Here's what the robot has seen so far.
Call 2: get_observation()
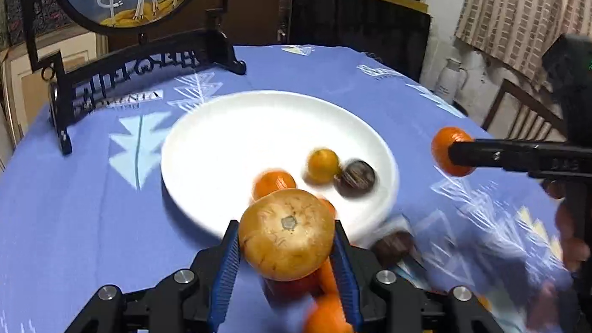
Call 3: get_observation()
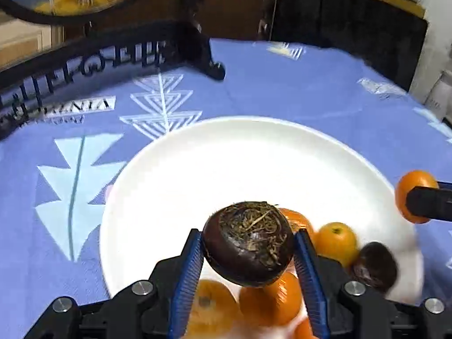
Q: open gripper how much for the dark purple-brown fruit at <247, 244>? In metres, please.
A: About 0.04 m.
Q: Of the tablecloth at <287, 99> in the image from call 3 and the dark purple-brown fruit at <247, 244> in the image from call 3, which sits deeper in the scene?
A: The tablecloth.
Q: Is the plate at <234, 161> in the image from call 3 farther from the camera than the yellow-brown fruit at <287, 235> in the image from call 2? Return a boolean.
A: True
